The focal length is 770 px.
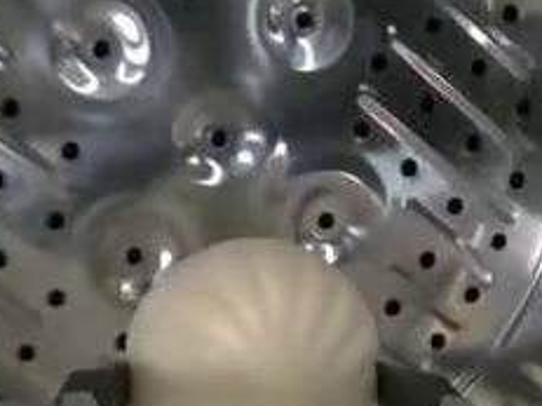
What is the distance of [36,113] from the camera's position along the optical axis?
0.257 m

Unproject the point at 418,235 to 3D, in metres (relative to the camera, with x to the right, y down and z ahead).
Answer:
(0.055, 0.012, 0.294)

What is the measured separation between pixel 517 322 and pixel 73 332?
0.167 m

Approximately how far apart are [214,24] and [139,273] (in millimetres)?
92

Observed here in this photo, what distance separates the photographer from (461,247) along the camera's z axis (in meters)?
0.298

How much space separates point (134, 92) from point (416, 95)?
0.334 feet

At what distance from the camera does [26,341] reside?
27.1 centimetres

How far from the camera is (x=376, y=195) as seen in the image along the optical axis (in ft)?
0.945

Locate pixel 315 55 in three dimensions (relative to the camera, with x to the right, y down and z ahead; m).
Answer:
(0.015, -0.052, 0.273)

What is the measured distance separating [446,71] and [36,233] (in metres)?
0.159

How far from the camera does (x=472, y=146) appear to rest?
293 millimetres

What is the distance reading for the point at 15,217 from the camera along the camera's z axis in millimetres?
262

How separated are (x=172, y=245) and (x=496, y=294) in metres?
0.126

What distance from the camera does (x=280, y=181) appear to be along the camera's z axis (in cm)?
28.0

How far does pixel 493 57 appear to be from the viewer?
11.40 inches

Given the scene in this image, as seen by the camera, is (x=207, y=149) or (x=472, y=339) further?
(x=472, y=339)

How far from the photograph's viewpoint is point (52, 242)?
0.267m

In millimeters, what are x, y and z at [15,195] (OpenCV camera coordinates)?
(-89, -2, 261)

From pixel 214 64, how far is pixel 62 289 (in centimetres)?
9.6
